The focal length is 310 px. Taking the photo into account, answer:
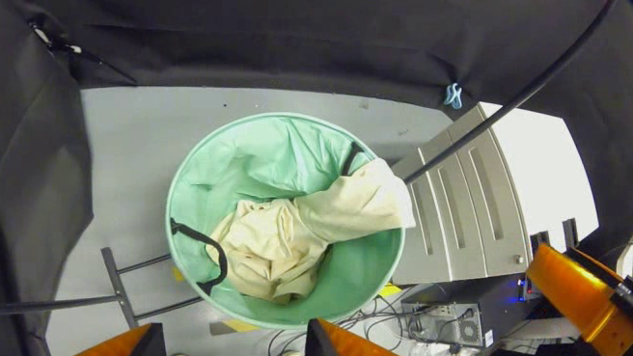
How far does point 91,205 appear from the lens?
0.851 m

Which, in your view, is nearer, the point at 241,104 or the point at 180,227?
the point at 180,227

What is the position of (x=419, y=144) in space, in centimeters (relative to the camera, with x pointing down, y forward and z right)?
(-17.1, 131.6, 46.3)

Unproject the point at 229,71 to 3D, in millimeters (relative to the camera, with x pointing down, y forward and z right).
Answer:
(-450, 1042, -299)

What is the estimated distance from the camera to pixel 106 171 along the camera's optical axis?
0.855 m

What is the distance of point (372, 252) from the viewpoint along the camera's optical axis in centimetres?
55.9

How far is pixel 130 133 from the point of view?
93.3 centimetres

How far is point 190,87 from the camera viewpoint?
1.073m

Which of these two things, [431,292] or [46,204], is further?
[431,292]

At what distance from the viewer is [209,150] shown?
1.643 feet

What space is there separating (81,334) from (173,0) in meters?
1.174

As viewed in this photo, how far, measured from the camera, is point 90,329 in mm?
614

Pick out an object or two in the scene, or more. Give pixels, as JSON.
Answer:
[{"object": "round green laundry hamper", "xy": [353, 277]}]

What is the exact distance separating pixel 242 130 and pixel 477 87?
127.3cm

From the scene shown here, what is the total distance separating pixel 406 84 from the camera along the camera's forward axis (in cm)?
125.1

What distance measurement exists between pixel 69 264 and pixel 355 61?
1282 mm

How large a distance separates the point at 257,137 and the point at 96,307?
2.395 ft

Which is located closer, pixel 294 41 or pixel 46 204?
pixel 46 204
